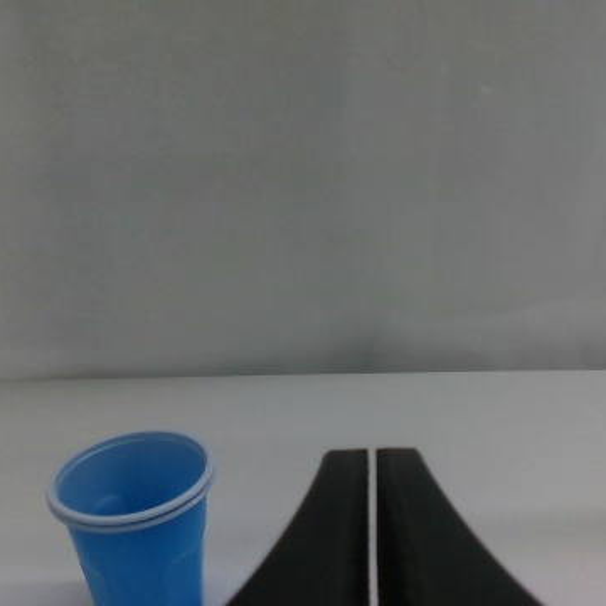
How much does the wrist need to advance for the fingertips to be even with the cup located at (133,515)?
15.7 cm

How far should you strafe to line up with the cup located at (133,515)?
left 9.1 cm

